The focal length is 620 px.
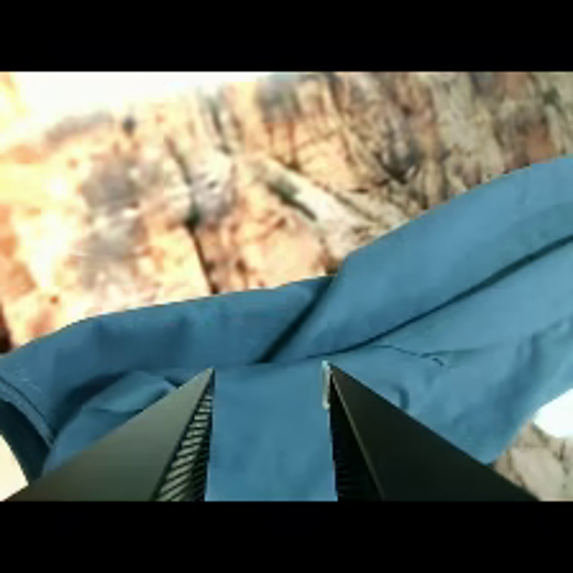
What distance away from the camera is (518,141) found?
42.8 centimetres

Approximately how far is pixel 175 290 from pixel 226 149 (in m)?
0.081

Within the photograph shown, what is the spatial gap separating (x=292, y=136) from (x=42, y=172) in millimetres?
138

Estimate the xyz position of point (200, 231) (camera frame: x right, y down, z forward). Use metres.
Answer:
(-0.036, -0.035, 0.333)

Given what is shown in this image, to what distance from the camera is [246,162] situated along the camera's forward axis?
1.113 ft

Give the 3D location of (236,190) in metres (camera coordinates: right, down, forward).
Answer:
(-0.017, -0.058, 0.339)

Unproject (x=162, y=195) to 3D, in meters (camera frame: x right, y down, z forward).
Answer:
(-0.054, -0.052, 0.320)

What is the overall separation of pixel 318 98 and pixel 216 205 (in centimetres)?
8.9

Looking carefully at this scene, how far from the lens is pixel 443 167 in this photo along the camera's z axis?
40.1cm

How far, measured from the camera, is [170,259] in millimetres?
327

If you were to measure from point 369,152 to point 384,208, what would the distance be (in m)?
0.036

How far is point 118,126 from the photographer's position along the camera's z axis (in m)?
0.306

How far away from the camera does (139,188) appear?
0.314 metres

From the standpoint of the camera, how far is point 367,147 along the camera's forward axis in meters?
0.373

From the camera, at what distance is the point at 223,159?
33.3 centimetres

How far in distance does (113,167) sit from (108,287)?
61 millimetres

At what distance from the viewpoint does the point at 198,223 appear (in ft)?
1.087

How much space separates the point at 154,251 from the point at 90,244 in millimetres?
33
